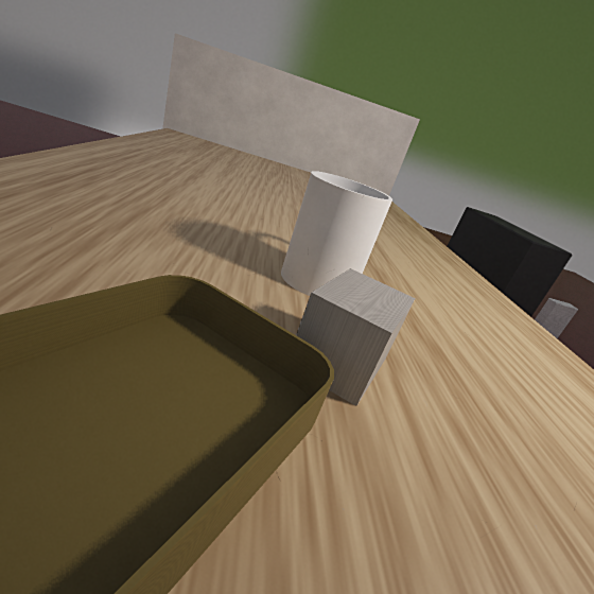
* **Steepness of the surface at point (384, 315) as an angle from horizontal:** 0°
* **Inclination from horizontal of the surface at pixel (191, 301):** 90°
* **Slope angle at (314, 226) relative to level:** 90°
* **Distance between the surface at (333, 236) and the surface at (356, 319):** 12.8cm
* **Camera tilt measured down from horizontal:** 25°
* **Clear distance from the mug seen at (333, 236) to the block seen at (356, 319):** 5.1cm
